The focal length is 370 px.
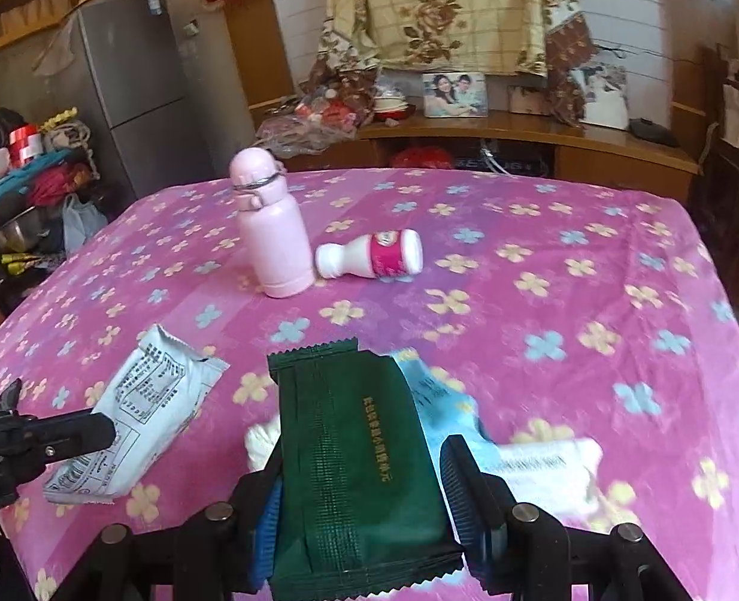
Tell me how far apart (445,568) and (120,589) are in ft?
0.246

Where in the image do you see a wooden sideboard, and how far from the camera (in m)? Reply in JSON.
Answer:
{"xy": [511, 137], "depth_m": 1.161}

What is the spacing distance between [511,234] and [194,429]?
0.421 meters

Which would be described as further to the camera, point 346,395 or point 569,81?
point 569,81

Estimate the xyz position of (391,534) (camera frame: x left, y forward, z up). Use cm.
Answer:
(-0.6, 7.5, -5.6)

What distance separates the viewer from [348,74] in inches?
52.06

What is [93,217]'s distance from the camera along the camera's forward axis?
1290 mm

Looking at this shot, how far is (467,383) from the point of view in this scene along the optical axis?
27.3cm

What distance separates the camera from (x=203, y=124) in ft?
5.860

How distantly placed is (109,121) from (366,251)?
162.8 cm

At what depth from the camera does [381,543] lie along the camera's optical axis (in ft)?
0.243

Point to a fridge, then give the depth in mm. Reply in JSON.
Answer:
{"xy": [133, 95], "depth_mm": 1296}

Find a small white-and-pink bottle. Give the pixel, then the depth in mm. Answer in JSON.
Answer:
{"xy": [373, 254], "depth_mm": 379}

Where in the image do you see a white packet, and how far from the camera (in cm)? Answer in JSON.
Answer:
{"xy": [541, 460], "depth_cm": 19.0}

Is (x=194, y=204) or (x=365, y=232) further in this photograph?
(x=194, y=204)

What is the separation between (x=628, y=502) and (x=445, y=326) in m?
0.217

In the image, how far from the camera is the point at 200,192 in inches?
35.85

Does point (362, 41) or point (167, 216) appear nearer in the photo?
point (167, 216)

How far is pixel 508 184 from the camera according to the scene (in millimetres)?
585

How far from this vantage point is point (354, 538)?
7.5 centimetres

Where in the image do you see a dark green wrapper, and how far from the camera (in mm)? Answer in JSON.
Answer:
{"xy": [354, 460], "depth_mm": 92}

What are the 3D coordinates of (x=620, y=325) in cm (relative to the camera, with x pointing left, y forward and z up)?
(-23.7, 29.0, -1.7)
